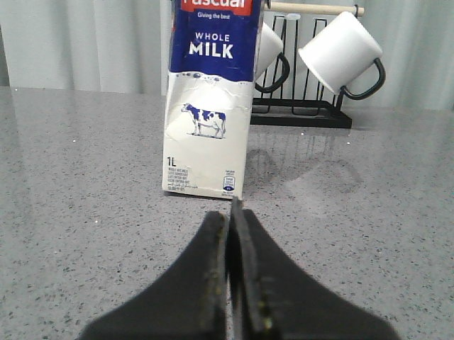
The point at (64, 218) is 0 mm above the work surface.
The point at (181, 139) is 59 mm above the work surface.
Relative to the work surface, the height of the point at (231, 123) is 77 mm.
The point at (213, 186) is 15 mm above the work surface.
